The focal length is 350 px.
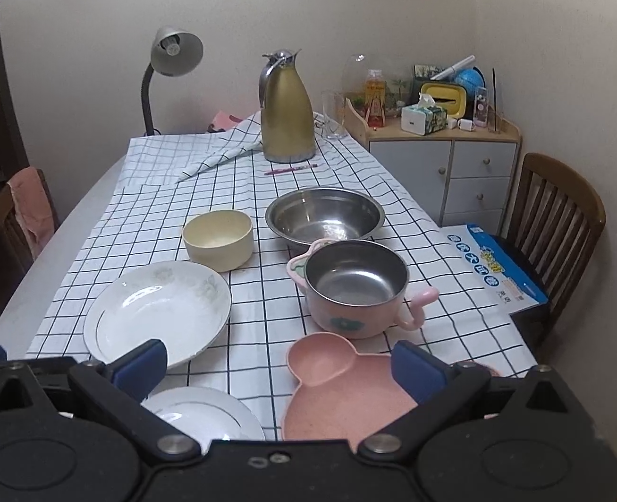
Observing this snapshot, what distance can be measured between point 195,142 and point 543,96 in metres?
1.13

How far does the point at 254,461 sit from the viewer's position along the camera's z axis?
5.2 cm

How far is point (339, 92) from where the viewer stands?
1113 mm

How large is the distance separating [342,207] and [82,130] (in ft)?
3.59

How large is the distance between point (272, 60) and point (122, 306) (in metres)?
0.65

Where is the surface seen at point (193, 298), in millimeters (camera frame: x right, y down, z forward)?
(-163, 68, 477)

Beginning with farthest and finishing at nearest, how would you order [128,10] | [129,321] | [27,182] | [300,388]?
[27,182] > [128,10] > [129,321] > [300,388]

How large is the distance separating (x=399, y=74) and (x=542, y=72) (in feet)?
1.78

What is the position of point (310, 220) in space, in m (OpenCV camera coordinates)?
(0.004, -0.054, 0.615)

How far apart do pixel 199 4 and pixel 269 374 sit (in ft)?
3.88

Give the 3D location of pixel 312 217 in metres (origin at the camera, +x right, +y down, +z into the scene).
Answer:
(0.007, -0.060, 0.621)

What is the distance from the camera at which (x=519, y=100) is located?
1.00 meters

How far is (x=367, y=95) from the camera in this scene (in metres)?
1.02

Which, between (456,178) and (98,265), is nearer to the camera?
(98,265)

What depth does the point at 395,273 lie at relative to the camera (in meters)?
0.43

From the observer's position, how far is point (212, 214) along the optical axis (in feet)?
1.87

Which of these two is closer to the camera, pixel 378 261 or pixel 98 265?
pixel 378 261

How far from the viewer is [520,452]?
0.05 m

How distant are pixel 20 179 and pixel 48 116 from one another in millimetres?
273

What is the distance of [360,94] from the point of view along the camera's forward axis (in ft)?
3.60

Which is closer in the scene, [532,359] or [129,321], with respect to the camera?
[532,359]

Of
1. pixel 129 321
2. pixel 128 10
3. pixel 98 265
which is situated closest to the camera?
pixel 129 321

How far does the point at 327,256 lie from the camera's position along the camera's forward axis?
0.46 meters
